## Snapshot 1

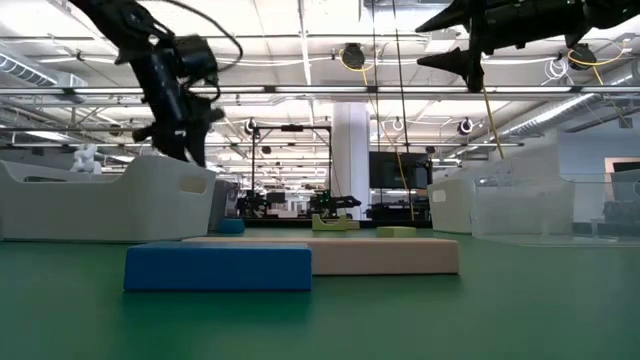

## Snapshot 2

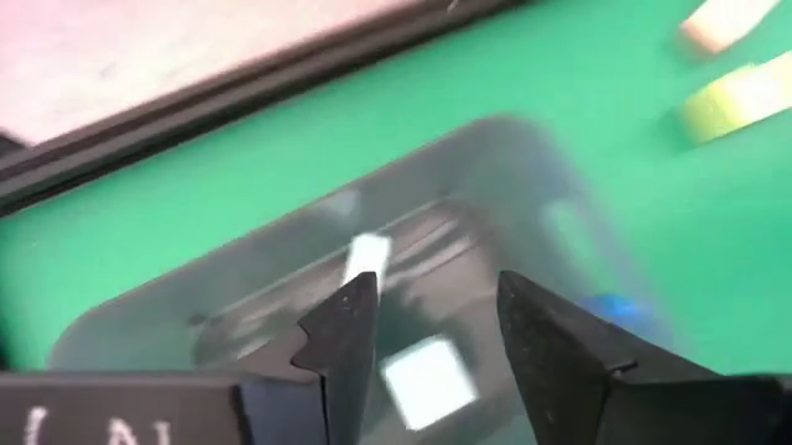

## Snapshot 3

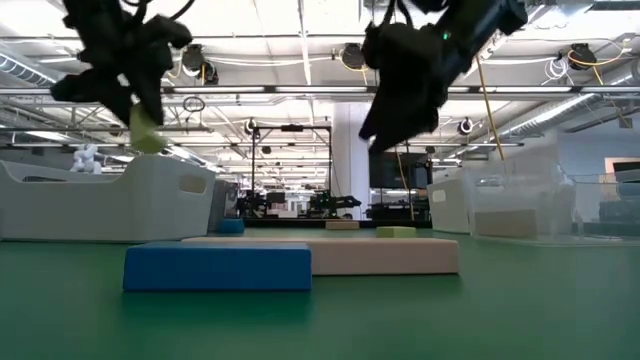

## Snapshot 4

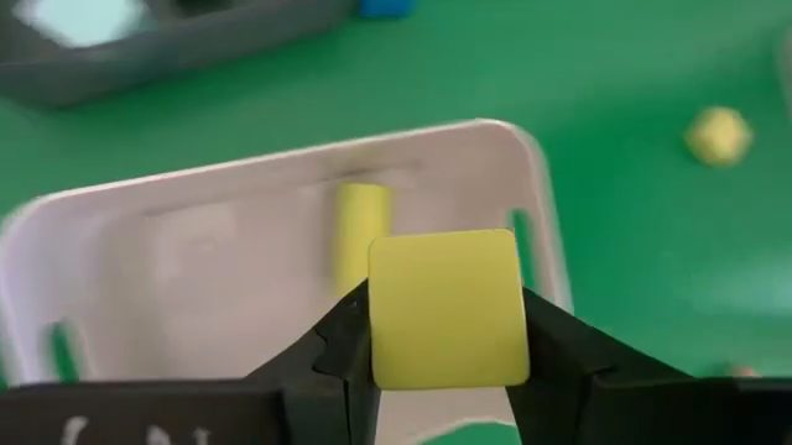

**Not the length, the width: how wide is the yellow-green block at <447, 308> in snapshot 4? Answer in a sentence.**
A grasp on the yellow-green block at <447, 308> in snapshot 4 requires a jaw opening of about 3.0 centimetres.

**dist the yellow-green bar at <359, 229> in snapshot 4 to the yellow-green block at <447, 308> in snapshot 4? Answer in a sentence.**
Measured point to point, the yellow-green bar at <359, 229> in snapshot 4 and the yellow-green block at <447, 308> in snapshot 4 are 13.1 centimetres apart.

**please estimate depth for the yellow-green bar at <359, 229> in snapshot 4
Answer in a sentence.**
The camera is separated from the yellow-green bar at <359, 229> in snapshot 4 by 20.4 centimetres.

